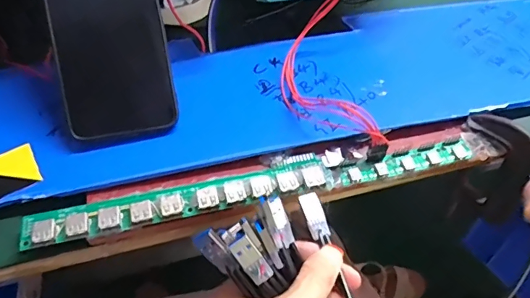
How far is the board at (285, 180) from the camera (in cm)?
31.3
